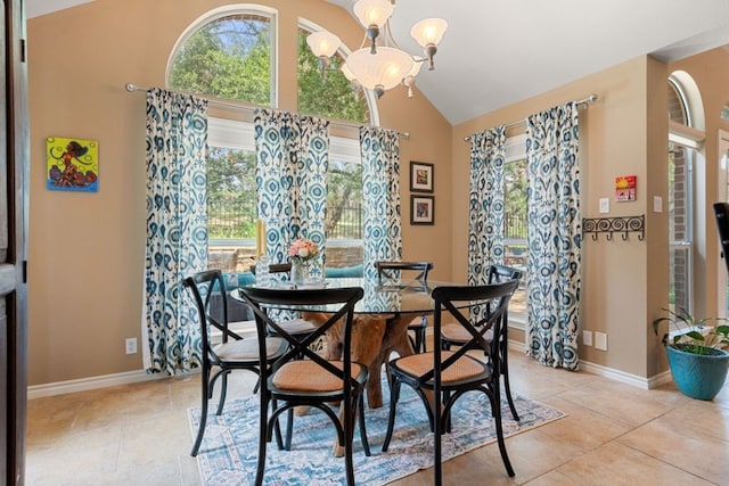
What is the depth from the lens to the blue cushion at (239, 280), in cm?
337.9
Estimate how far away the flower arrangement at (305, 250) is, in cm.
259.0
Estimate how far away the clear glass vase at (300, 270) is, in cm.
265.8
